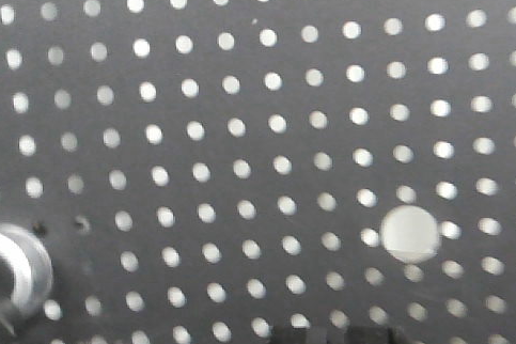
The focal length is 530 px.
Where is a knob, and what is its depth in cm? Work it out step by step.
Position in the image: (15, 278)
Opposite edges: (23, 229), (23, 321)
Size in pixels = 321 - 229 = 92 px
True size ≈ 3.3 cm
Depth = focal length · true size / size in pixels = 530 · 3.3 / 92 = 19.0 cm
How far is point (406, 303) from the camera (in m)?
0.192
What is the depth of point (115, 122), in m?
0.189
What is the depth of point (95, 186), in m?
0.193
